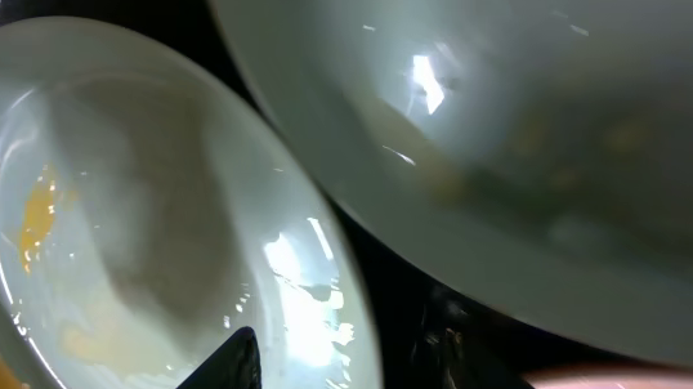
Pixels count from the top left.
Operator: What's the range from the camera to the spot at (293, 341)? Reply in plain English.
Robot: It's about 0.130 m away.
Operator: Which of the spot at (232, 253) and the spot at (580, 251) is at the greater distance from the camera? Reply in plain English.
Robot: The spot at (232, 253).
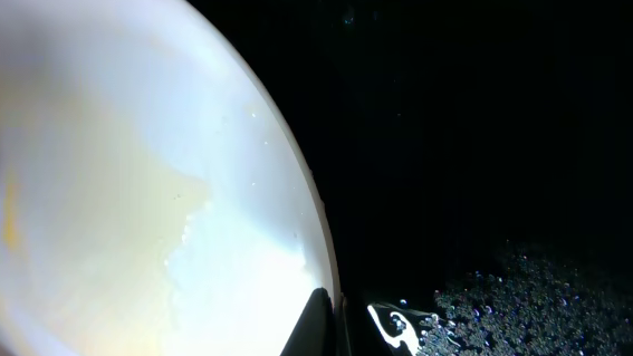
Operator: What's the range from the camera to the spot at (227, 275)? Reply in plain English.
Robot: It's about 0.113 m away.
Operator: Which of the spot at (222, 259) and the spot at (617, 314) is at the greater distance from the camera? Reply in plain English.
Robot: The spot at (222, 259).
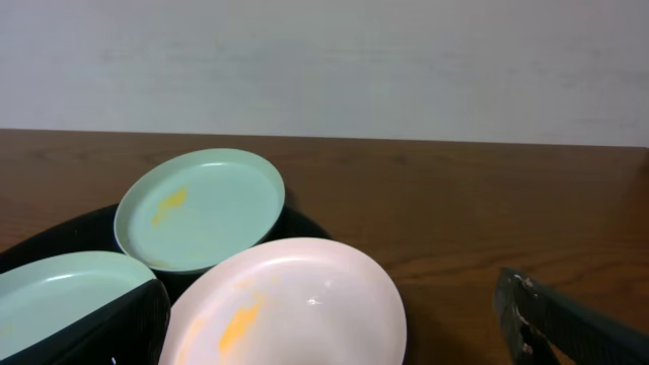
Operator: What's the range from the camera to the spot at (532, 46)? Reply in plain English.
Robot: It's about 0.525 m away.
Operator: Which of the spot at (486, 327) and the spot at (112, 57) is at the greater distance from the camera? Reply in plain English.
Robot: The spot at (112, 57).
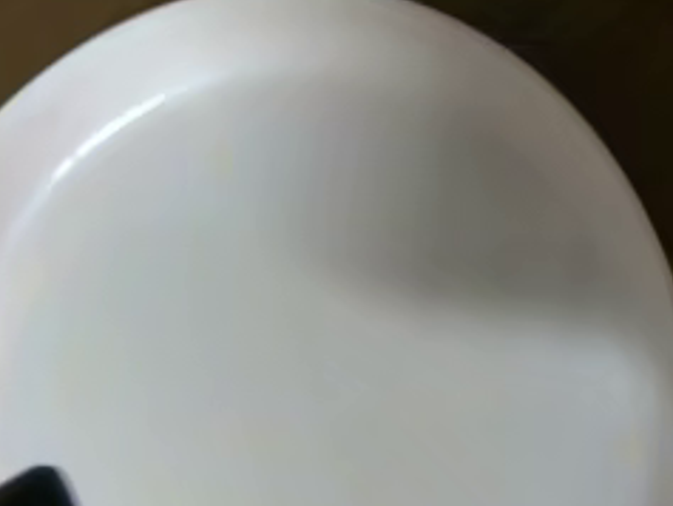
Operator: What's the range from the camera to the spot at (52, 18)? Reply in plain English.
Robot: It's about 0.259 m away.
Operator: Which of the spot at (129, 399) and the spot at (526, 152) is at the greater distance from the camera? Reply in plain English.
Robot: The spot at (129, 399).
